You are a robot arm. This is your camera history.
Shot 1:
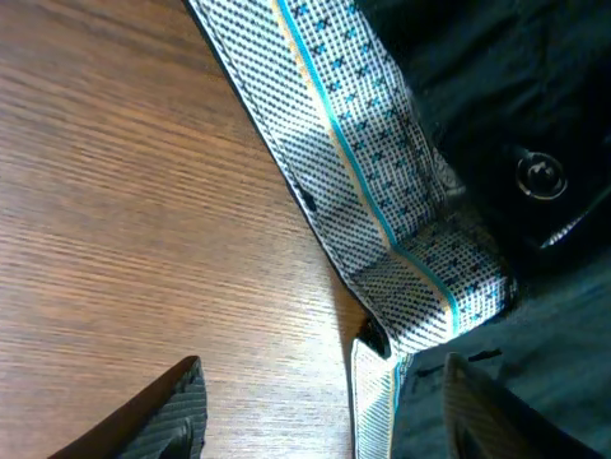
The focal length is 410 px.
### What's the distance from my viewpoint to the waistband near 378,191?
It's 13.3cm away.

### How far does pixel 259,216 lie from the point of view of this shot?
13.4cm, roughly.

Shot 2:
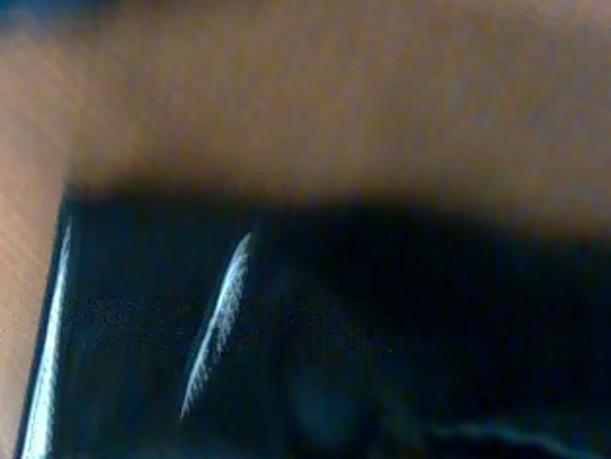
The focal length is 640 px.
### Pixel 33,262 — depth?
Maybe 14.7cm.

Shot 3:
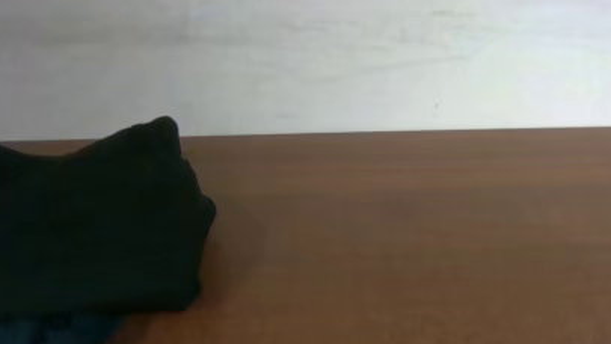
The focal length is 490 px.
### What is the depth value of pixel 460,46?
It's 57.6cm away.

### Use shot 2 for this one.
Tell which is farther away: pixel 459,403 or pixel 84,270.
The farther one is pixel 459,403.

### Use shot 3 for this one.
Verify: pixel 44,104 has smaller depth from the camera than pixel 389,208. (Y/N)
N

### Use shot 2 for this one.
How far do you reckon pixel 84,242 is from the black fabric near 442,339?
Estimated: 8.4cm.

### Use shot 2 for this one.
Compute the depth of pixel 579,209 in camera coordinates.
Around 16.0cm.

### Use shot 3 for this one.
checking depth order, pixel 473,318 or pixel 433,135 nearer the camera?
Pixel 473,318 is nearer the lens.

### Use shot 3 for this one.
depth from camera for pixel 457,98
60.2cm or so.

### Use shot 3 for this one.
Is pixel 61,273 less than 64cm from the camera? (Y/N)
Y

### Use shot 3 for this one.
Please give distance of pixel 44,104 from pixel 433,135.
roughly 46.7cm

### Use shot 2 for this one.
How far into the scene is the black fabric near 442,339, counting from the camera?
It's about 15.2cm away.

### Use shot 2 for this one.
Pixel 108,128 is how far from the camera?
Close to 14.3cm.

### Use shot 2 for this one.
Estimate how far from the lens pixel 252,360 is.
14.0cm.

